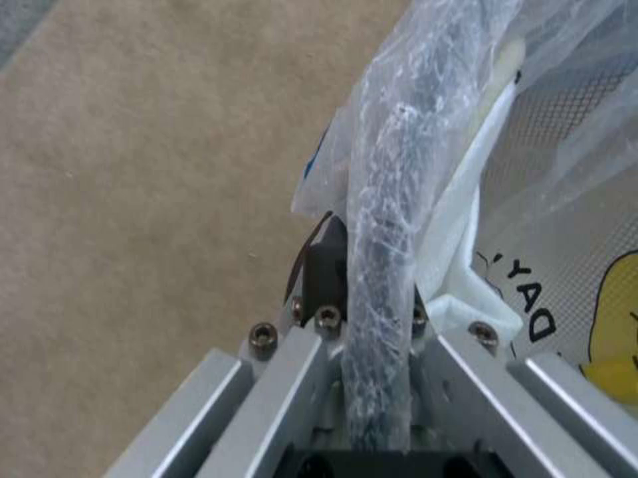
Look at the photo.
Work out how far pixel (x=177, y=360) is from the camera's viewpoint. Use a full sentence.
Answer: From where the picture was taken, pixel (x=177, y=360) is about 38 cm away.
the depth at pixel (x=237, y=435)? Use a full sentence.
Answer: The distance between the lens and pixel (x=237, y=435) is 7 cm.
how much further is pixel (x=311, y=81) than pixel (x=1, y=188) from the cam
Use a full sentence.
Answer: Relative to the camera, pixel (x=311, y=81) is deeper than pixel (x=1, y=188) by 15 cm.
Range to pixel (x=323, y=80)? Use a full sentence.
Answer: Looking through the camera, pixel (x=323, y=80) is about 57 cm away.
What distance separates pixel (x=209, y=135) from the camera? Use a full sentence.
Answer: In this image, the depth of pixel (x=209, y=135) is roughly 49 cm.
